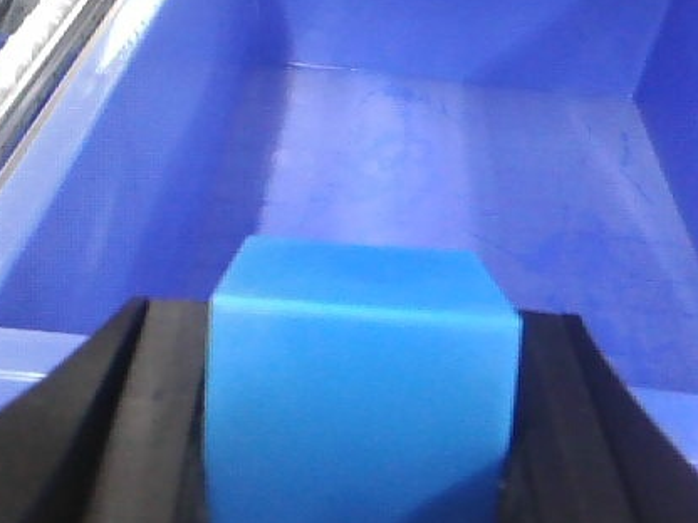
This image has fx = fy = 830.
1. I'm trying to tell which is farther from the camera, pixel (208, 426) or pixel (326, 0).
Pixel (326, 0).
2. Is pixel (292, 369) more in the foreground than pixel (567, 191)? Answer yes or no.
Yes.
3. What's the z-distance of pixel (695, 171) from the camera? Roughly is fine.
53 centimetres.
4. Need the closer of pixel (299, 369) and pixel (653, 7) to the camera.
Pixel (299, 369).
